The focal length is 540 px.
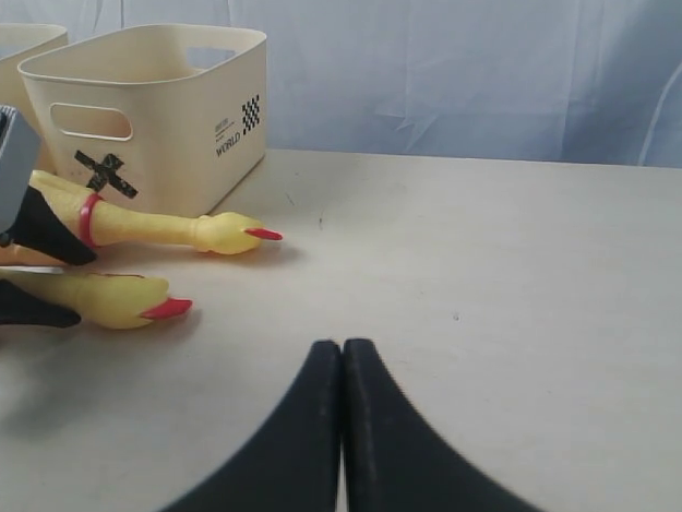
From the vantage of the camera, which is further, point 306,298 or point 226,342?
point 306,298

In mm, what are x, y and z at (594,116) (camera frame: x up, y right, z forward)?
(193, 349, 740)

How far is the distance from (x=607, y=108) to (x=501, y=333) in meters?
0.481

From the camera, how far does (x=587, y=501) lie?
298 mm

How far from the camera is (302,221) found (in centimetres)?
54.7

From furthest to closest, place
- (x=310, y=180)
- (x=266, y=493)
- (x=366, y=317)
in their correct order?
(x=310, y=180)
(x=366, y=317)
(x=266, y=493)

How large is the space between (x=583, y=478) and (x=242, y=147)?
45.0 centimetres

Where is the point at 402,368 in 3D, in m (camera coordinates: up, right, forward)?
(-0.078, 0.042, 0.377)

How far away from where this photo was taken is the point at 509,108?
74.8cm

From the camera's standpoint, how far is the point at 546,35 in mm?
690

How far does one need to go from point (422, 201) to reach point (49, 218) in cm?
35.8

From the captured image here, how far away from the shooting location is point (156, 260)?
486 mm

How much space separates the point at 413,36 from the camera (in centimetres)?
71.6

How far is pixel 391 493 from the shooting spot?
0.210 feet

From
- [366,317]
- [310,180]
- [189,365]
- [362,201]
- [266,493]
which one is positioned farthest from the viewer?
[310,180]

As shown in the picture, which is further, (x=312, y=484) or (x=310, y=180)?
(x=310, y=180)

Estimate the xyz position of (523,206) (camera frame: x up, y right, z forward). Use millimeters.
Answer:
(52, 194, 572)

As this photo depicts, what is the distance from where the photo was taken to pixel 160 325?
0.413 m

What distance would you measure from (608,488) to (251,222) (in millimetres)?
331

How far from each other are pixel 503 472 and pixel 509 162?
445mm

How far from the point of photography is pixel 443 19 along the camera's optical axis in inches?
27.47

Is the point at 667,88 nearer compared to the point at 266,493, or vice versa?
the point at 266,493

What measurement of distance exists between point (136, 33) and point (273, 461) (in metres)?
0.674
